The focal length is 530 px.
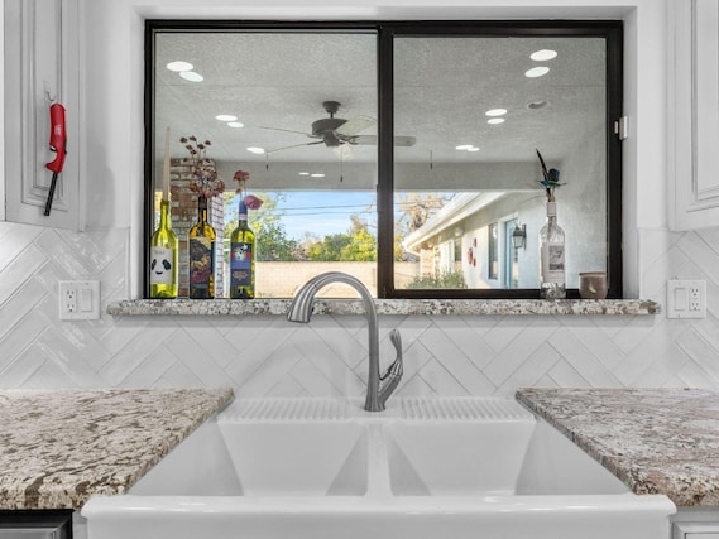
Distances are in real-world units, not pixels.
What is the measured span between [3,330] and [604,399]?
1.67m

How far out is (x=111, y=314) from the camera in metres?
1.55

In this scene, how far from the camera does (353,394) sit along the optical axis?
1532mm

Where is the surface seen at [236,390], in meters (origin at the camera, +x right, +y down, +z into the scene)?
(-0.35, 0.35, 1.55)

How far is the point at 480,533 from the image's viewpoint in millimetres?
808

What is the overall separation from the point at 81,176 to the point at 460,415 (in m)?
1.25

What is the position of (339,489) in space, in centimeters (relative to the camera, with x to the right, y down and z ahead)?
(-5, 52, 127)

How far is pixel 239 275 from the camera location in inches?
63.4

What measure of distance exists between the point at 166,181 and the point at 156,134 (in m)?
0.23

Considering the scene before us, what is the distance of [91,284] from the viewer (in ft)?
5.09

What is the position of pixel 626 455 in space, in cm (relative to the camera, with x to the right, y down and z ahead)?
(47, 33, 94)

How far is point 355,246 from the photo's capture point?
1738mm

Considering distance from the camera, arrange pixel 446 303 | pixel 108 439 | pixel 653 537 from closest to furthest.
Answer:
pixel 653 537 < pixel 108 439 < pixel 446 303

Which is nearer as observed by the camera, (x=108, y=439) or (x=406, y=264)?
(x=108, y=439)

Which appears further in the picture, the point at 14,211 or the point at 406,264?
the point at 406,264

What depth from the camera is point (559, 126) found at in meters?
1.70

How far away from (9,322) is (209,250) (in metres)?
0.59

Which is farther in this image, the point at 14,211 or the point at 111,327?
the point at 111,327

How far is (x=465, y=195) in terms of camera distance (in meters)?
1.73

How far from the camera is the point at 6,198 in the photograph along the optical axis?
1.21 m

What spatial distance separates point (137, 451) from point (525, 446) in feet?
2.86

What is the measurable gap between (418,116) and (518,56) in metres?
0.37

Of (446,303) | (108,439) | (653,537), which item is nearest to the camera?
(653,537)
